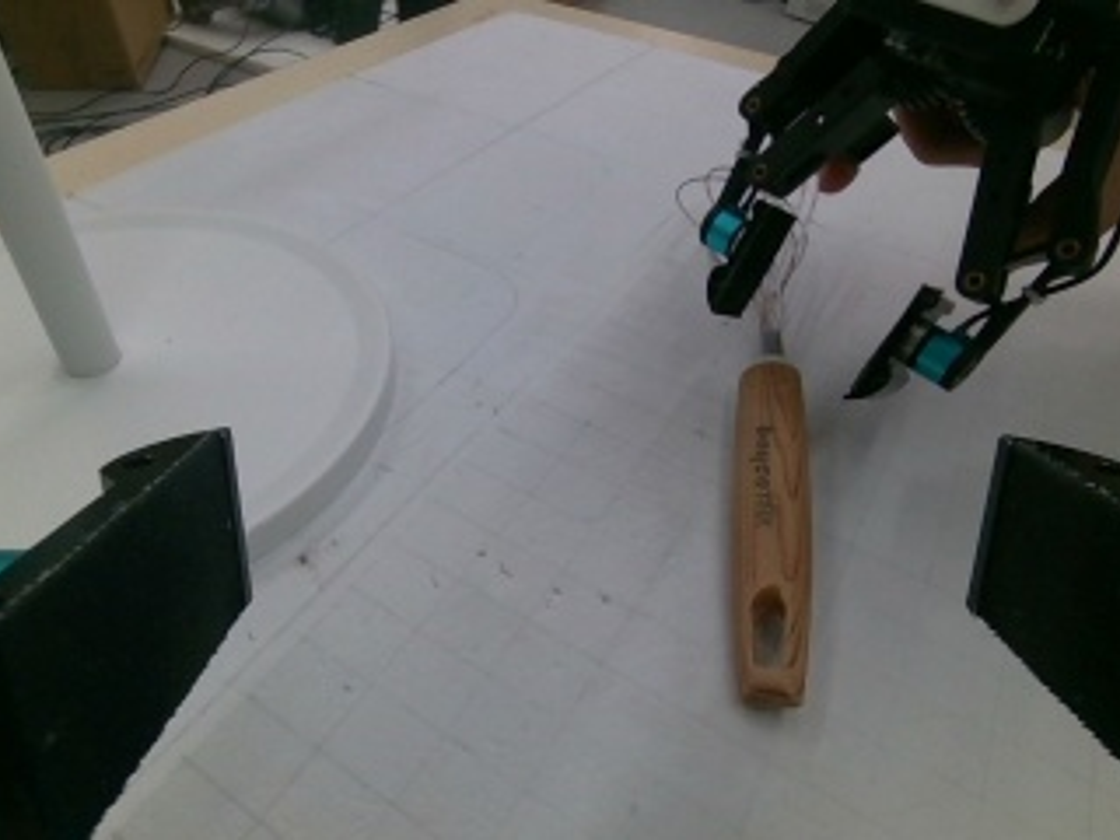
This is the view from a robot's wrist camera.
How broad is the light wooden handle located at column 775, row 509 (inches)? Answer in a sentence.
The estimated width of the light wooden handle located at column 775, row 509 is 0.9 inches.
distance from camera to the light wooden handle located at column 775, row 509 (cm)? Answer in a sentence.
From the lens, the light wooden handle located at column 775, row 509 is about 22.3 centimetres away.
